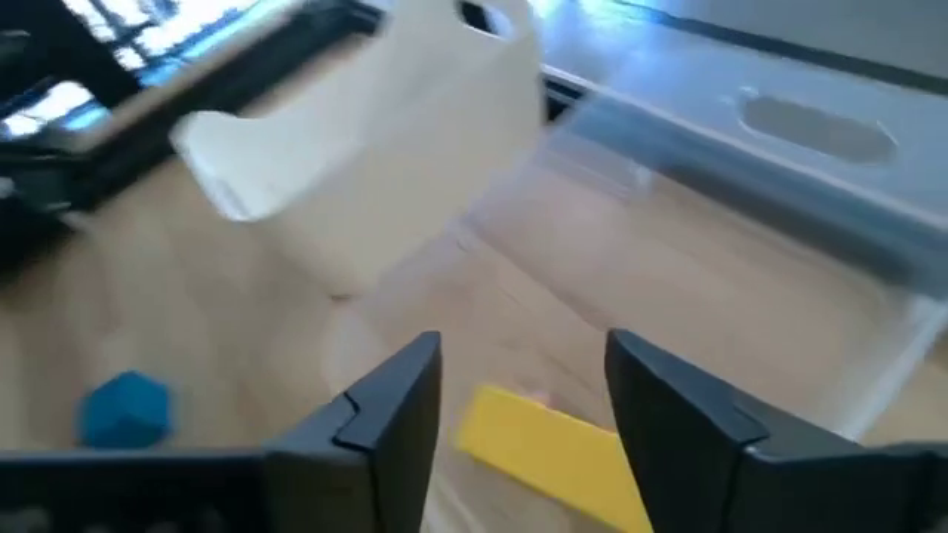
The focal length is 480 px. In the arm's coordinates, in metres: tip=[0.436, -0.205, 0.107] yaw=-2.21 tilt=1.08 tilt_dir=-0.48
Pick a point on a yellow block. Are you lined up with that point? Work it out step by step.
Yellow block: pixel (560, 453)
Spot straight below the gripper: (582, 471)
Gap right in the image ≈ -0.007 m
Gap up in the image ≈ 0.007 m
Image right, in the arm's axes = (cos(yaw), sin(yaw)) = (cos(-2.21), sin(-2.21)) = (-0.597, -0.803)
Image up, in the arm's axes = (-sin(yaw), cos(yaw)) = (0.803, -0.597)
Move = gap right × image right + gap up × image up = -0.007 × (-0.597, -0.803) + 0.007 × (0.803, -0.597) = (0.010, 0.001) m
New position = tip + move = (0.436, -0.205) + (0.010, 0.001) = (0.446, -0.204) m
Length of the move = √(0.010² + 0.001²) = 0.010 m
Lined up (within 0.02 m)? 0.010 < 0.02, so yes
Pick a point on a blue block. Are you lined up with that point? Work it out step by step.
Blue block: pixel (126, 407)
Spot straight below the gripper: (582, 471)
Gap right in the image ≈ -0.226 m
Gap up in the image ≈ 0.046 m
Image right, in the arm's axes = (cos(yaw), sin(yaw)) = (cos(-2.21), sin(-2.21)) = (-0.597, -0.803)
Image up, in the arm's axes = (-sin(yaw), cos(yaw)) = (0.803, -0.597)
Move = gap right × image right + gap up × image up = -0.226 × (-0.597, -0.803) + 0.046 × (0.803, -0.597) = (0.172, 0.154) m
New position = tip + move = (0.436, -0.205) + (0.172, 0.154) = (0.608, -0.051) m
Length of the move = √(0.172² + 0.154²) = 0.231 m
Lined up (within 0.02 m)? 0.231 ≥ 0.02, so no
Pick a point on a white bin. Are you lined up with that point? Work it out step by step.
White bin: pixel (350, 171)
Spot straight below the gripper: (582, 471)
Gap right in the image ≈ -0.084 m
Gap up in the image ≈ 0.126 m
Image right, in the arm's axes = (cos(yaw), sin(yaw)) = (cos(-2.21), sin(-2.21)) = (-0.597, -0.803)
Image up, in the arm's axes = (-sin(yaw), cos(yaw)) = (0.803, -0.597)
Move = gap right × image right + gap up × image up = -0.084 × (-0.597, -0.803) + 0.126 × (0.803, -0.597) = (0.151, -0.008) m
New position = tip + move = (0.436, -0.205) + (0.151, -0.008) = (0.587, -0.213) m
Length of the move = √(0.151² + (-0.008)²) = 0.151 m
Lined up (within 0.02 m)? 0.151 ≥ 0.02, so no
